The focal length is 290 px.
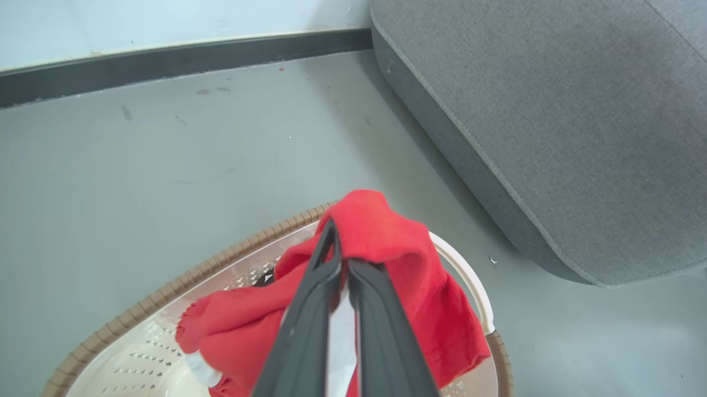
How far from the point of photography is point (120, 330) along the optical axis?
0.522ft

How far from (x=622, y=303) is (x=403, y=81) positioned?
1.958 feet

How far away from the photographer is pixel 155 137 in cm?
38.3

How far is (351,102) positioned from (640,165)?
0.412 meters

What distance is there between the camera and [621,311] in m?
0.515

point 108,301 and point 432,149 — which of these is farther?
point 432,149

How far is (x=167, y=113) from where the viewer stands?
0.405 meters

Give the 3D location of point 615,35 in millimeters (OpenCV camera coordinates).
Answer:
(250, -156, 267)

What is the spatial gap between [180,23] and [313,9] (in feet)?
0.687

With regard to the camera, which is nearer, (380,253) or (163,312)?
(380,253)

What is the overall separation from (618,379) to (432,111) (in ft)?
1.795

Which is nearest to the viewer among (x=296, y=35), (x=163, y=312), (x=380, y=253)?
(x=380, y=253)

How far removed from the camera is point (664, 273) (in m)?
0.299

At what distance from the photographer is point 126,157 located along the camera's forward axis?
35.8cm

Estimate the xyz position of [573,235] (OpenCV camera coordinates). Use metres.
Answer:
(0.272, 0.045, 0.344)

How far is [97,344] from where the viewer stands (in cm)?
15.0

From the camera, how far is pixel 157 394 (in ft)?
0.788

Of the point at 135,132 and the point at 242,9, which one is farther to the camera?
the point at 242,9

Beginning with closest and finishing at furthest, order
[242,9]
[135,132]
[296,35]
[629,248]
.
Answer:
[629,248] → [135,132] → [242,9] → [296,35]

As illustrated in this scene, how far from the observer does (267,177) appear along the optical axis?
413mm

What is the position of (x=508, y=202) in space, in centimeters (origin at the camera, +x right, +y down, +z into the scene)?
(22.1, 0.5, 40.4)

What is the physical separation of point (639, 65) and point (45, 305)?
0.634 meters

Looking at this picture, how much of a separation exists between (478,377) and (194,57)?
0.550 m
